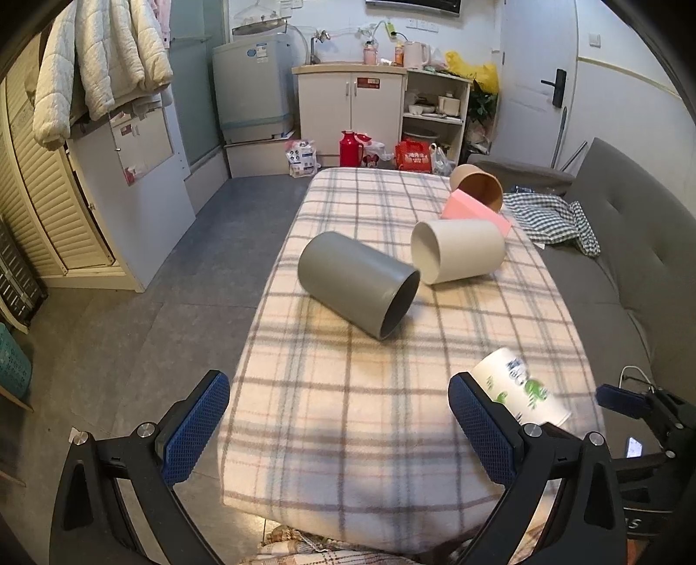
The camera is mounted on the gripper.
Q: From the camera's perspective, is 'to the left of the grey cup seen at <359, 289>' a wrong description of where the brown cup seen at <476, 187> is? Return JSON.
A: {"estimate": "yes"}
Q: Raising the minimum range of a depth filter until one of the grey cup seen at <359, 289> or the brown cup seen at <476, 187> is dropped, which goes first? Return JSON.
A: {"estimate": "the grey cup"}
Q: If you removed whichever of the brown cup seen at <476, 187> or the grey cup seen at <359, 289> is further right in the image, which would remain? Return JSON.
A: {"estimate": "the grey cup"}
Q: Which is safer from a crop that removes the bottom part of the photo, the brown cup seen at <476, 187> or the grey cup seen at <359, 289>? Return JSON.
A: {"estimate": "the brown cup"}
